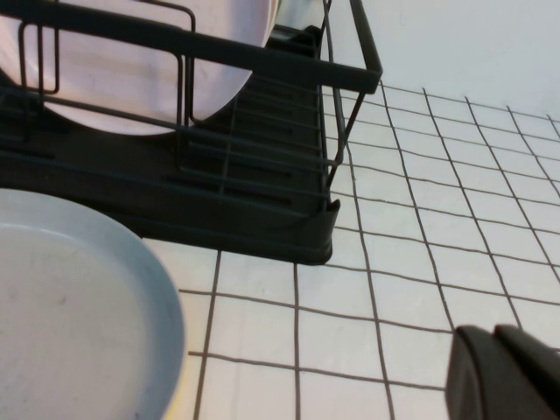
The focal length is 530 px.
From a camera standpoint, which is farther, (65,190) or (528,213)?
(528,213)

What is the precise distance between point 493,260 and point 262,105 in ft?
0.690

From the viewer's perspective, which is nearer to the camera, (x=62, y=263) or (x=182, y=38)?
(x=182, y=38)

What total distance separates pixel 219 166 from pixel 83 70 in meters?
0.107

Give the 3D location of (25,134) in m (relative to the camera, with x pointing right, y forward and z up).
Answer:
(-0.151, 0.327, 0.050)

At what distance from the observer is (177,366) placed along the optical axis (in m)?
0.248

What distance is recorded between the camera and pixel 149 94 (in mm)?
357

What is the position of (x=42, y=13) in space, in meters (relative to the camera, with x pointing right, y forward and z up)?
(-0.105, 0.243, 0.093)

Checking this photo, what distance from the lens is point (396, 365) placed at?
0.293 meters

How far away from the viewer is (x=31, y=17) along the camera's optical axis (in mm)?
244

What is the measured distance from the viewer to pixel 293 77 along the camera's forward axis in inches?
10.33

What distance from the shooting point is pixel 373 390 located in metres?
0.278

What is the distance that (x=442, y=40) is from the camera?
0.518 meters

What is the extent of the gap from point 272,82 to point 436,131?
160 millimetres

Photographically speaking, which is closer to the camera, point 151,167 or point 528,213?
point 151,167

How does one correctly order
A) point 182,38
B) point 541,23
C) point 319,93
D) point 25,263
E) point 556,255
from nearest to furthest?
point 182,38, point 25,263, point 556,255, point 319,93, point 541,23

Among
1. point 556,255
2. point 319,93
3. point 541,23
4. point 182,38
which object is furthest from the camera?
point 541,23

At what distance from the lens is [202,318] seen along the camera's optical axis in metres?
0.287

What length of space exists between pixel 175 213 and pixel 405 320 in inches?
5.99

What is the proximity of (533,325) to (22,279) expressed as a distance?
302mm

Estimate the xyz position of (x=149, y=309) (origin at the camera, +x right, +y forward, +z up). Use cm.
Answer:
(-6.4, 27.6, -4.9)

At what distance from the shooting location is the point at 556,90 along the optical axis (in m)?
0.550

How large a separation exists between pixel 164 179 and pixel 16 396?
15.0 cm
